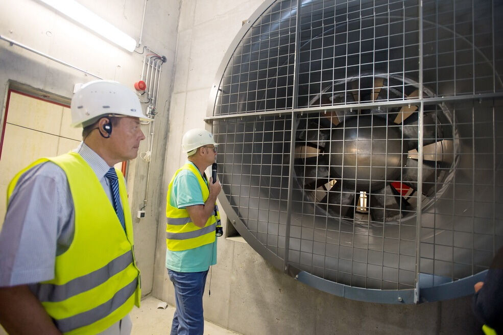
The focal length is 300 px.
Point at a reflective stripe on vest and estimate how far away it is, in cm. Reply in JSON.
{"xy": [84, 281], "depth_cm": 110.5}
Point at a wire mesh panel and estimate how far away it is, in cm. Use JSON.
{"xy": [256, 174], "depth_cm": 194.4}
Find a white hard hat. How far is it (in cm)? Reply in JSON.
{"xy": [104, 102], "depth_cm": 126.7}
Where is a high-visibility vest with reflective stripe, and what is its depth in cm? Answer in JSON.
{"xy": [183, 221], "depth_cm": 189.9}
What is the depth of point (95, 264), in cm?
113.2
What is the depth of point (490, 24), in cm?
145.4
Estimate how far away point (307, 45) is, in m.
1.958
